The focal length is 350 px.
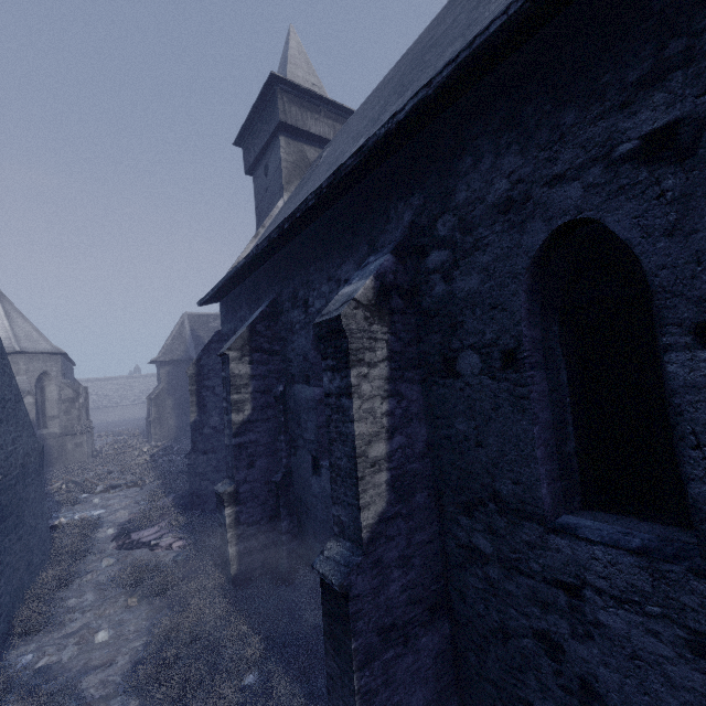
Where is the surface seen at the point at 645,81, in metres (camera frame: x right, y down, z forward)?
(2.12, -1.97, 2.56)

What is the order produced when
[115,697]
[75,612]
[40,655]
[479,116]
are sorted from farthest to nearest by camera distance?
[75,612] → [40,655] → [115,697] → [479,116]

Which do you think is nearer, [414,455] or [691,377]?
[691,377]

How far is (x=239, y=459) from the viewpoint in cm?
730

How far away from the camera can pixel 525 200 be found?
3312 mm

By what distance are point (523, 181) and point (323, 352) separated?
2.77 metres

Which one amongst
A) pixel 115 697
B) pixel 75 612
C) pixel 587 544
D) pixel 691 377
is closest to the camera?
pixel 691 377

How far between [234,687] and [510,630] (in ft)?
12.1

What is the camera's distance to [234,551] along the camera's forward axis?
7051 mm

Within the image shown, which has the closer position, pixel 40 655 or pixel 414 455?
pixel 414 455

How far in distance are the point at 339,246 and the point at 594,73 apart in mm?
3806

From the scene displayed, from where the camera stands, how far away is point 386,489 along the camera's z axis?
404 cm

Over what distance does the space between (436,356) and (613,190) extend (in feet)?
7.45

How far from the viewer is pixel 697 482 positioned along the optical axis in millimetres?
2428

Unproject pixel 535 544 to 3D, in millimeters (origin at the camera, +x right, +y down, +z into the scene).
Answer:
(1753, 1837, 3389)

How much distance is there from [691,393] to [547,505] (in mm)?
1556

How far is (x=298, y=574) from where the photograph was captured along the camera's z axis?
759 cm

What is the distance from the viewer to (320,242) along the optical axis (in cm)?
641

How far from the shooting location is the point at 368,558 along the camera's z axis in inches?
149

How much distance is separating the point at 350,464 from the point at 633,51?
429cm

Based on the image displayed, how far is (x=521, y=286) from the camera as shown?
11.1 ft

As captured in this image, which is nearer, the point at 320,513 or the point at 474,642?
the point at 474,642

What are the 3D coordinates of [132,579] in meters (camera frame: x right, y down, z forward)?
(-4.96, 5.11, 7.95)
